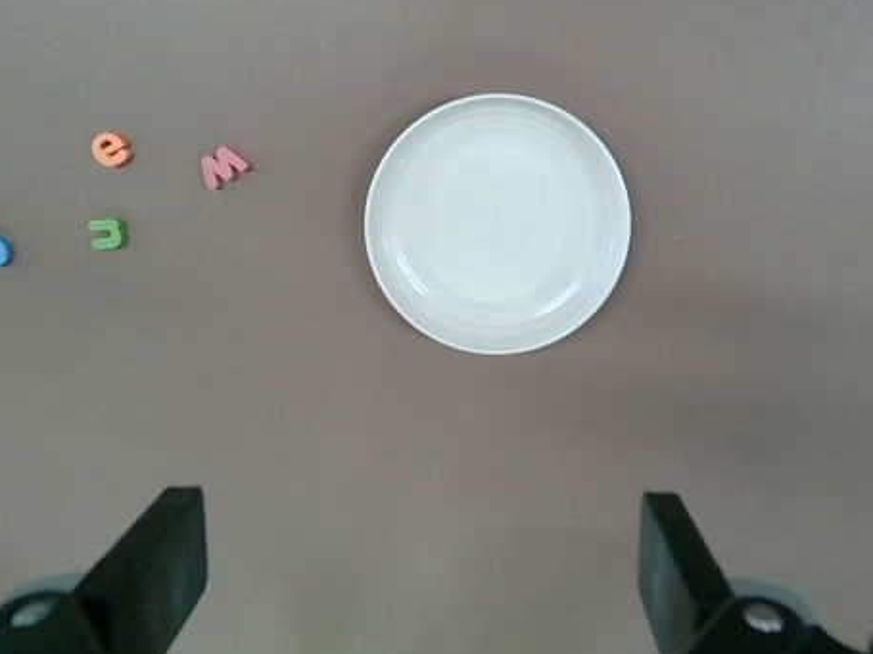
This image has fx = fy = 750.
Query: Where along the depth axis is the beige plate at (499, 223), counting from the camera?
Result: 57.4 cm.
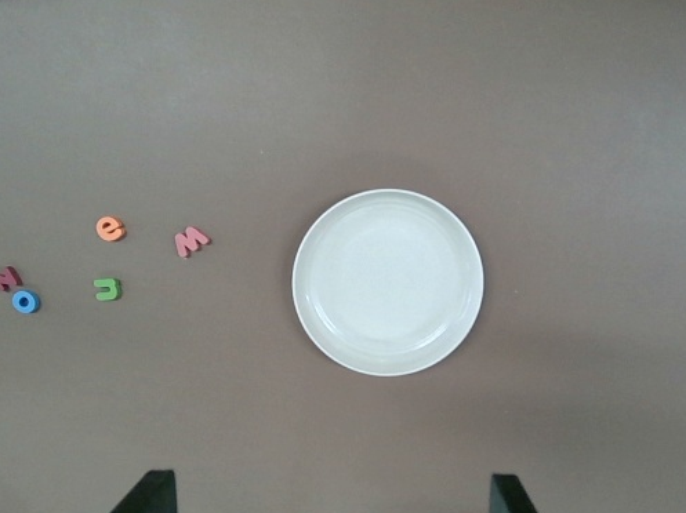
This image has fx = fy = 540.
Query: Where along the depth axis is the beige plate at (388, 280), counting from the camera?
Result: 57.5 cm.
